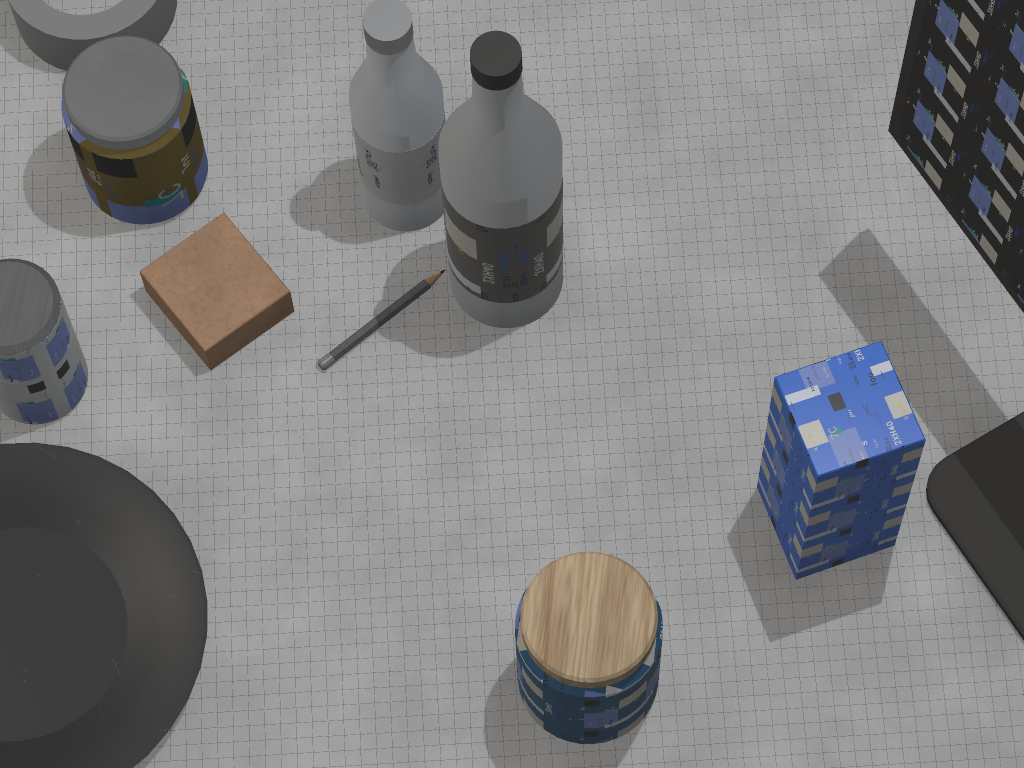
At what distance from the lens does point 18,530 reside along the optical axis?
74.65 inches

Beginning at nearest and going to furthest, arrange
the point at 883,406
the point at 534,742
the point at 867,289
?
the point at 883,406
the point at 534,742
the point at 867,289

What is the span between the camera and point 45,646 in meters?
1.865

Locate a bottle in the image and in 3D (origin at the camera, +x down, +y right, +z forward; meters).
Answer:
[502,193], at (-0.115, -0.006, 1.774)

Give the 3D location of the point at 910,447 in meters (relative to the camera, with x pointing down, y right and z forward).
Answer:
(0.037, 0.233, 1.720)

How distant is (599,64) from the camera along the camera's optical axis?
79.80 inches

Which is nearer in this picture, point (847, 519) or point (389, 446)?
point (847, 519)

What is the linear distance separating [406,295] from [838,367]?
1.129 ft

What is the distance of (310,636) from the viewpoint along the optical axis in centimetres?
186.8

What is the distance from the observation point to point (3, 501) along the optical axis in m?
1.898

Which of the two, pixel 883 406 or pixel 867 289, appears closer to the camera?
pixel 883 406

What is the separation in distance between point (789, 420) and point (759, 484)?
161mm

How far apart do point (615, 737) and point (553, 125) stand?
0.382 meters

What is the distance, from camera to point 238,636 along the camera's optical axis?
6.133 ft

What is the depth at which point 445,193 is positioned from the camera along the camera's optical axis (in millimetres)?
1818

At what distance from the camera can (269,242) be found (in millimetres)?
1978

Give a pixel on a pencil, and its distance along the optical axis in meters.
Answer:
(378,321), 1.946 meters

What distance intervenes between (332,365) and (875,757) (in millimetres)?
438

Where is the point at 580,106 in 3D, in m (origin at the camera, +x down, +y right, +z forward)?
(-0.190, 0.047, 2.014)
